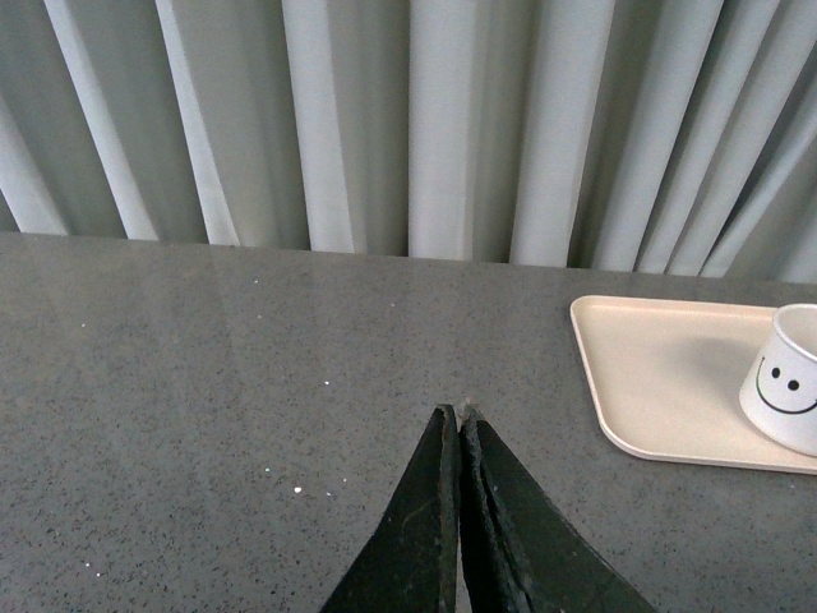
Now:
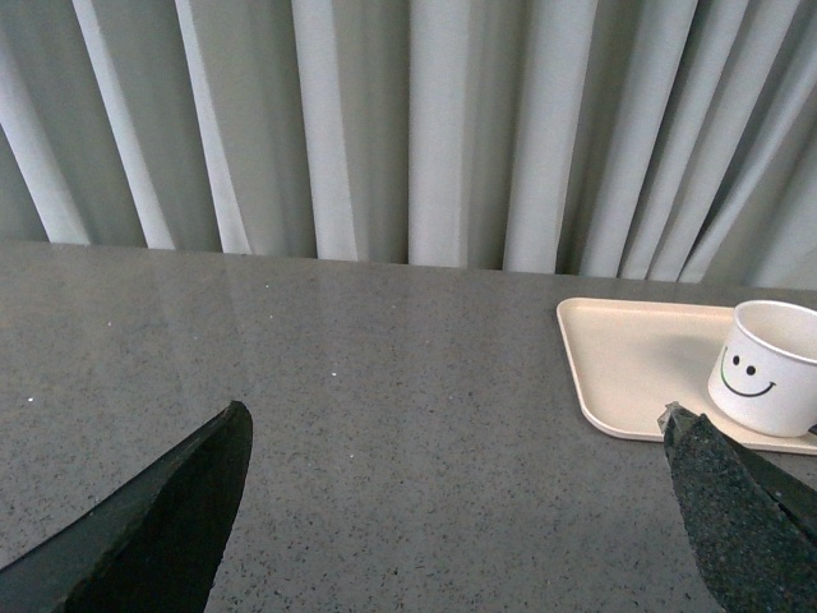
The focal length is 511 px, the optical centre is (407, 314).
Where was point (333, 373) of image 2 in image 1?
[326, 382]
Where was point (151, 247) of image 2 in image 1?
[131, 237]
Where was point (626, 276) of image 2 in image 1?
[643, 270]
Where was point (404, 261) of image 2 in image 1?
[403, 251]
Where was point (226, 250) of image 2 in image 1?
[212, 241]
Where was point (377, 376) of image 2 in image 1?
[374, 385]
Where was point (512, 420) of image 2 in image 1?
[523, 437]
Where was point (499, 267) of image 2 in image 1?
[506, 259]
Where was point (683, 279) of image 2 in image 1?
[705, 273]
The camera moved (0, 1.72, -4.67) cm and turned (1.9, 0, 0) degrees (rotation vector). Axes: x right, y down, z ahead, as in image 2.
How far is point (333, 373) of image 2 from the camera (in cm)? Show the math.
Same point in image 1: (326, 382)
Lens distortion: small
Corrected for the turn = (326, 382) rotated by (-1.9, 0, 0) degrees = (326, 399)
Disparity in y = 399 - 373 = 26 px
Pixels from centre = 399 - 314 = 85 px
Depth = (focal length · move down - pixels from centre · move ahead) / disparity = (511 · 1.72 - 85 · (-4.67)) / 26 = (878.92 - (-396.95)) / 26 = 1275.87 / 26 = 49.1 cm
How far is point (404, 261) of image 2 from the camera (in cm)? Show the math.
Same point in image 1: (403, 251)
Lens distortion: small
Corrected for the turn = (403, 251) rotated by (-1.9, 0, 0) degrees = (403, 268)
Disparity in y = 268 - 261 = 7 px, too small to triangulate
Depth by eye ≈ 72.2 cm
